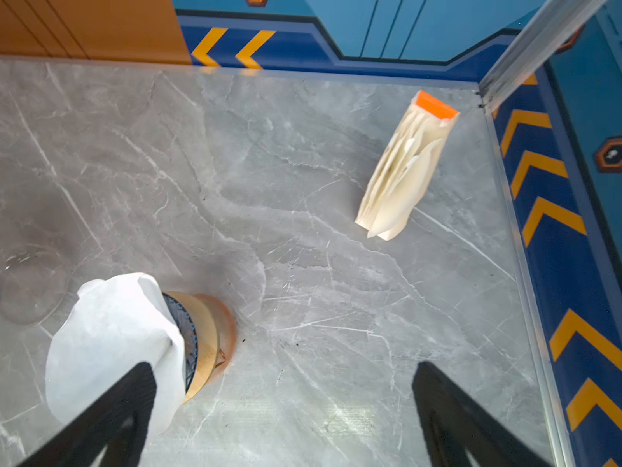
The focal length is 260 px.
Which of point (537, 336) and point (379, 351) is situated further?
point (537, 336)

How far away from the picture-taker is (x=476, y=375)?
14.61 inches

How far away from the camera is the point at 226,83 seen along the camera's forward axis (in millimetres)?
460

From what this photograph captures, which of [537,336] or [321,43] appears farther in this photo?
[321,43]

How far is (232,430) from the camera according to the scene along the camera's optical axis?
318 mm

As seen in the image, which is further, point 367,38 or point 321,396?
point 367,38

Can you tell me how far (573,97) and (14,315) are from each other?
840 mm

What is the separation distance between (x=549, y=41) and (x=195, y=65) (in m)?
0.604

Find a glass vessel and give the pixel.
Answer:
[33,287]

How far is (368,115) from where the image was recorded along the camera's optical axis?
18.60 inches

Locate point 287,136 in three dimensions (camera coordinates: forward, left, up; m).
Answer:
(0.443, 0.042, 0.157)

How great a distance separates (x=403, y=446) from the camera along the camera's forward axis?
33.8 cm

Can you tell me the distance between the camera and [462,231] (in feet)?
1.404

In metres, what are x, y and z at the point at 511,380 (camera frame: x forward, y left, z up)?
(0.375, -0.261, -0.179)

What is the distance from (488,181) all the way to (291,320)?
38.5 centimetres

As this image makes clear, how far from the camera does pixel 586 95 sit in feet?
1.317

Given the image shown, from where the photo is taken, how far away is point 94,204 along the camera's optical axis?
372 mm

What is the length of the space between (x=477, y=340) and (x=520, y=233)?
8.85 inches
